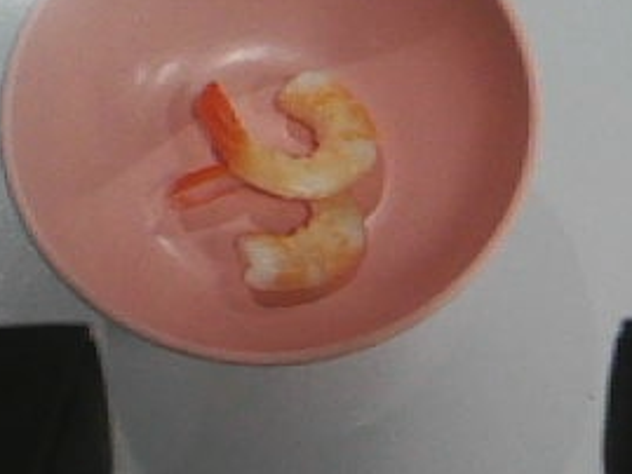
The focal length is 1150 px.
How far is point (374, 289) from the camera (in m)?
0.309
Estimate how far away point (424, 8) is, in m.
0.324
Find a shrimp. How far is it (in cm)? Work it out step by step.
Position in the image: (320, 252)
Opposite edges: (244, 280), (362, 223)
Size in pixels = √((362 − 244)² + (280 − 223)²) = 131 px
Actual size ≈ 3.7 cm
Distance from the camera = focal length × actual size / size in pixels = 1150 × 3.7 / 131 = 32.5 cm
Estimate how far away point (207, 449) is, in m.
0.312
